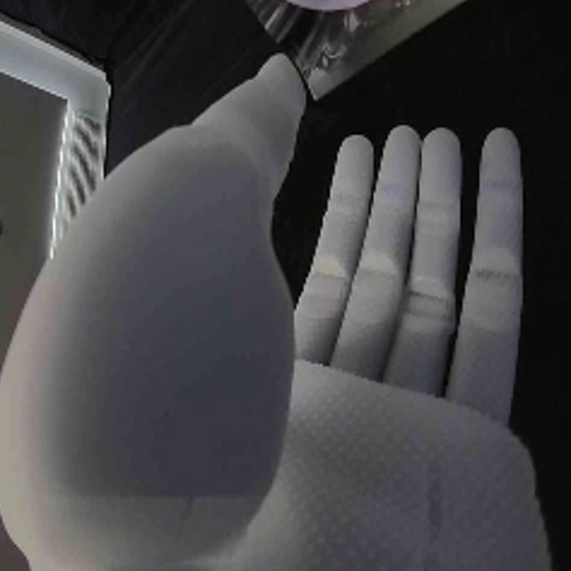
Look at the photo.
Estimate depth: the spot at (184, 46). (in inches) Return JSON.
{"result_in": 40.4}
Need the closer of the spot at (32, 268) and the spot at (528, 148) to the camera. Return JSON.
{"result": "spot at (528, 148)"}
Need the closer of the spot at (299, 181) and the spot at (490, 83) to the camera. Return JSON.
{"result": "spot at (490, 83)"}
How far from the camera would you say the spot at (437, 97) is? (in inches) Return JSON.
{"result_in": 21.6}
